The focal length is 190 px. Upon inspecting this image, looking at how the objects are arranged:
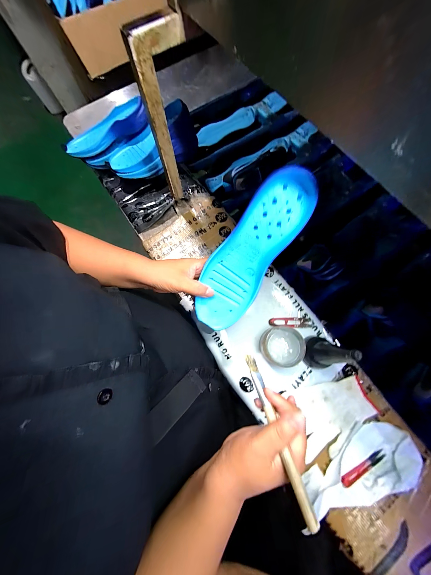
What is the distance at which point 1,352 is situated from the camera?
13.1 cm

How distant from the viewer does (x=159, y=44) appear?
257 millimetres

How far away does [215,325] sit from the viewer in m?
0.32

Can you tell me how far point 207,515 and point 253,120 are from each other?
1.02 m

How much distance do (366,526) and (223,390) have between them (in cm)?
36.6

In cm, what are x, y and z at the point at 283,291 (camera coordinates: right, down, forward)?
(16.9, 1.0, 47.8)

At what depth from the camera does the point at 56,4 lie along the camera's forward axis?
0.78 metres

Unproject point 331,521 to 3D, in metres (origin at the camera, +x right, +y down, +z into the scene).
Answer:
(0.227, 0.461, 0.379)

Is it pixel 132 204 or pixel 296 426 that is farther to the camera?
pixel 132 204

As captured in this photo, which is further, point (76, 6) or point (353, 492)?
point (76, 6)

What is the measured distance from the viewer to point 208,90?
67.7cm

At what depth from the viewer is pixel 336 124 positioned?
0.564 ft

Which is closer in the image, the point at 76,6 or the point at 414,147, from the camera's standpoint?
the point at 414,147

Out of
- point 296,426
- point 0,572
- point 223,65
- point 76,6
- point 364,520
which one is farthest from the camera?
point 76,6

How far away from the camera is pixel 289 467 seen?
185 millimetres

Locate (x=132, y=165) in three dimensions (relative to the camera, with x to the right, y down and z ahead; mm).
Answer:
(-226, -331, 522)

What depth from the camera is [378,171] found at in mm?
168

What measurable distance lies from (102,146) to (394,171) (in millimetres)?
671

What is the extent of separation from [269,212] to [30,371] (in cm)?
29.8

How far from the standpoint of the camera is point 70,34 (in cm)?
75.1

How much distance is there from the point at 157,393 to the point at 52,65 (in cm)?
168.3

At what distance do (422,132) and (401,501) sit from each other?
2.029 feet

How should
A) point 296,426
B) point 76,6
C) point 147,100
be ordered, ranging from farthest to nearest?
1. point 76,6
2. point 147,100
3. point 296,426
